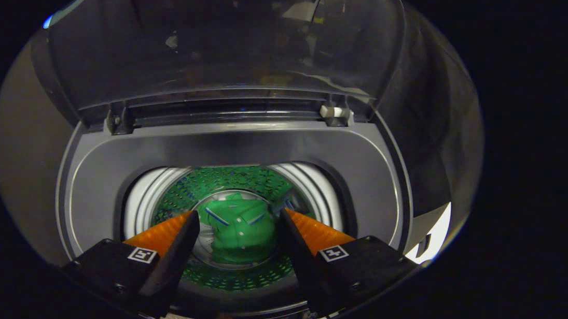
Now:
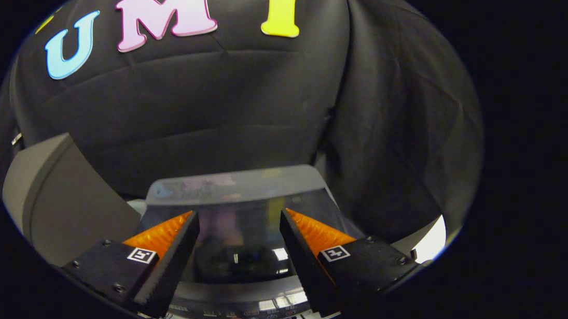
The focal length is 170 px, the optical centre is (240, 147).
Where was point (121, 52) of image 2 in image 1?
out of view
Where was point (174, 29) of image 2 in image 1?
out of view
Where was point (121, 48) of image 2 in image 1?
out of view
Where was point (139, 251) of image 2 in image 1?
on the gripper
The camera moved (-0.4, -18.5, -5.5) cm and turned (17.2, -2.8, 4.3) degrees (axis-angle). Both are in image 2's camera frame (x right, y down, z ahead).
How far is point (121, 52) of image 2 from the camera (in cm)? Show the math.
In image 1: out of view, so can't triangulate
Estimated depth ≈ 34.1 cm
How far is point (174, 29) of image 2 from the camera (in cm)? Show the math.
In image 1: out of view, so can't triangulate
Estimated depth ≈ 34.6 cm
